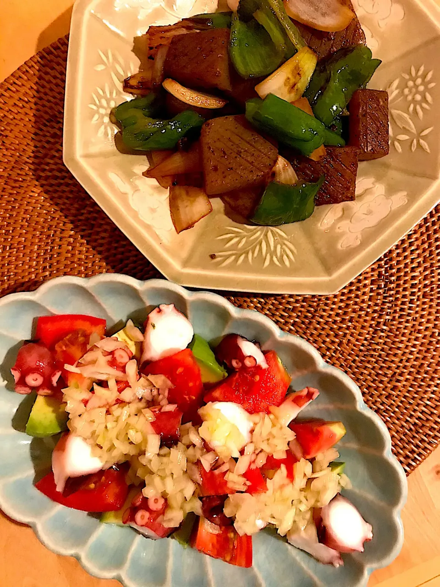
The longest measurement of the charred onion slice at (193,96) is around 34 mm.
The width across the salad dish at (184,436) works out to 105 mm.
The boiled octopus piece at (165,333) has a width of 23 mm.
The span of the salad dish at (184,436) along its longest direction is 191 mm.
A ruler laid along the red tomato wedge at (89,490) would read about 43 mm.
